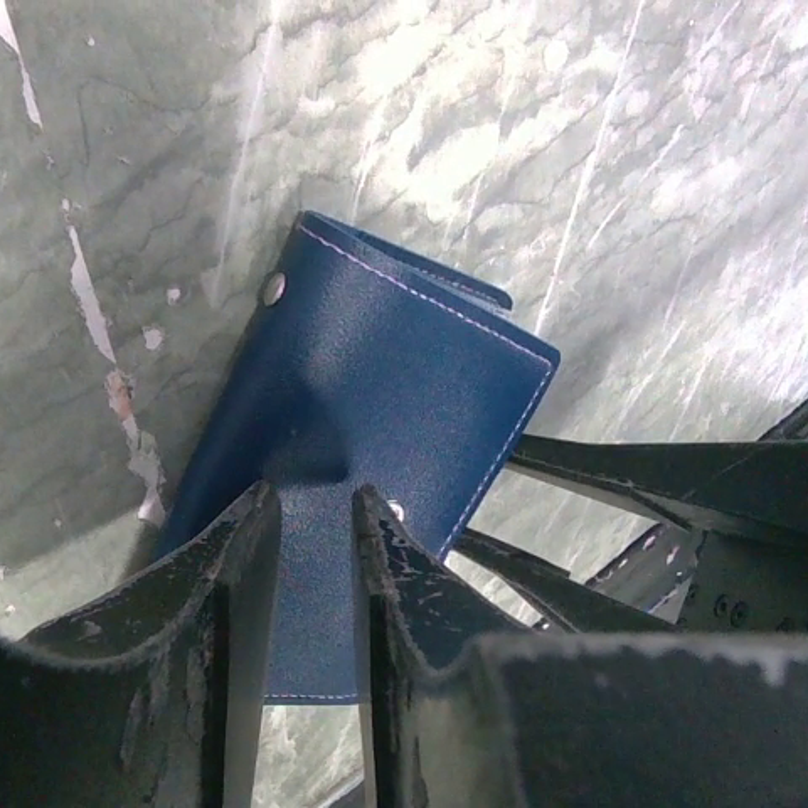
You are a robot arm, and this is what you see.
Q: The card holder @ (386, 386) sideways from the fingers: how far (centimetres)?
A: 1.5 cm to the right
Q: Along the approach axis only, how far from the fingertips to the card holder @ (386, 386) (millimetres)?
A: ~19 mm
